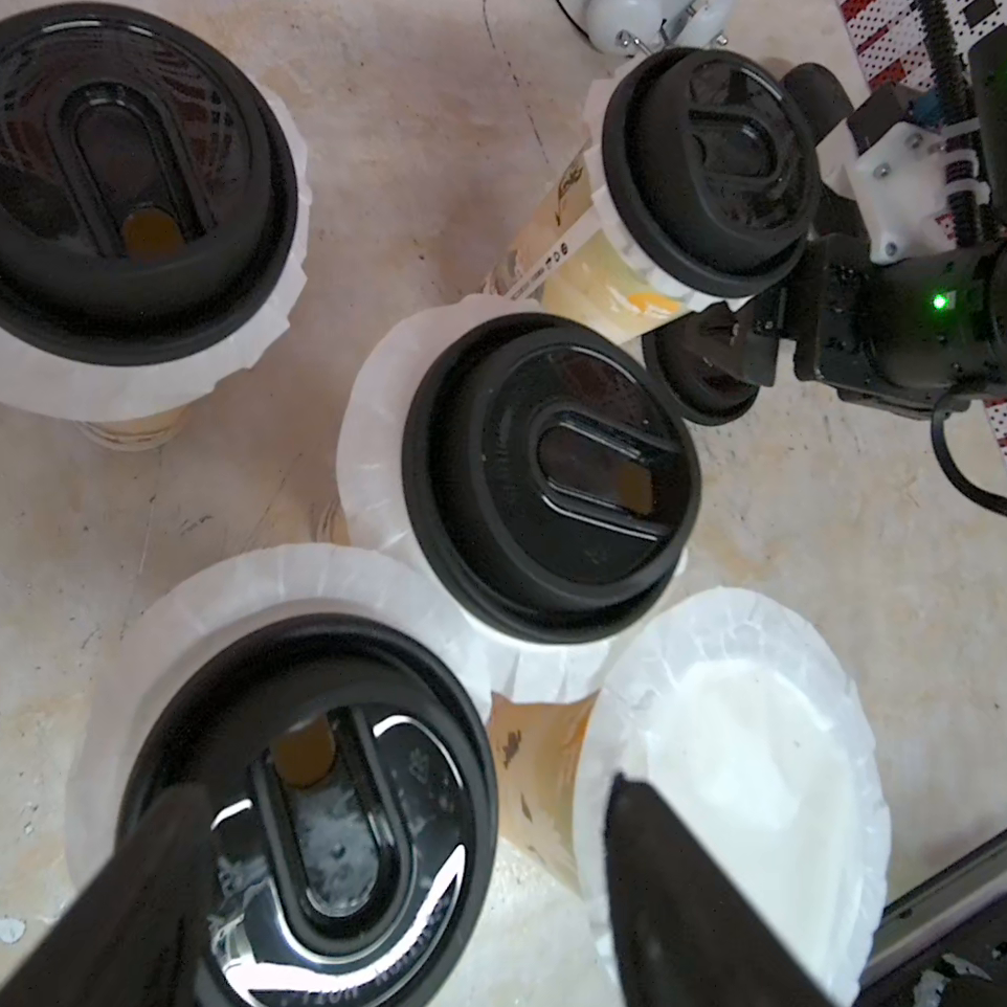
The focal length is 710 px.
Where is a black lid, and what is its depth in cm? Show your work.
Pixel: (105, 178)
Opposite edges: (6, 329), (199, 40)
Size in pixels = sqrt((199 - 6)^2 + (329 - 40)^2) = 348 px
True size ≈ 8.2 cm
Distance = focal length * true size / size in pixels = 710 * 8.2 / 348 = 16.7 cm
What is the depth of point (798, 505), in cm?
46.6
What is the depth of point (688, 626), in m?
0.209
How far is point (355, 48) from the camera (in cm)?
42.9
